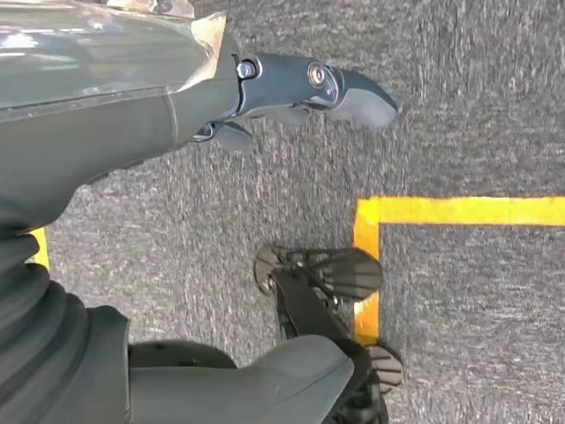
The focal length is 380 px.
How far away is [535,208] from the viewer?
0.454 metres

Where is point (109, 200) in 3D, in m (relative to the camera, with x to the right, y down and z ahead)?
(-0.281, -0.018, 0.632)

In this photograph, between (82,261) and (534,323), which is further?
(82,261)

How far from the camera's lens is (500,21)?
42.9 centimetres

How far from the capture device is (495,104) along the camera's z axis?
447 mm

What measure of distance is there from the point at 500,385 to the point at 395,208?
0.282 meters

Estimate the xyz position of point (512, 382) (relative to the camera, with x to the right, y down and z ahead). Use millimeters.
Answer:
(312, 231, 498)

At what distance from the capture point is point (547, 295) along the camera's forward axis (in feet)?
1.531

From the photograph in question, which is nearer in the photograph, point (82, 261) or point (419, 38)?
point (419, 38)

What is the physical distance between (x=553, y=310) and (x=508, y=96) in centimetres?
27.7

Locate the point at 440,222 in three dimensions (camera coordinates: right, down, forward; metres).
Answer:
(0.208, 0.013, 0.491)

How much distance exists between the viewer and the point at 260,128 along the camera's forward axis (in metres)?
0.539

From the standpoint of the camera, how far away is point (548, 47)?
0.420 m

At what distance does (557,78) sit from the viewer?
42.3cm

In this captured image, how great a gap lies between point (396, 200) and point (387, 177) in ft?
0.112

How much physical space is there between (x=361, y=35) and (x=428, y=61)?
90 mm

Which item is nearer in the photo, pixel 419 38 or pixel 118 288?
pixel 419 38

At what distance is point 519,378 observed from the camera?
0.494 metres

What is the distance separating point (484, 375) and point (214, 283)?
0.412 meters

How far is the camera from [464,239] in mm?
486

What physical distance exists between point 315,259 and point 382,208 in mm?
117
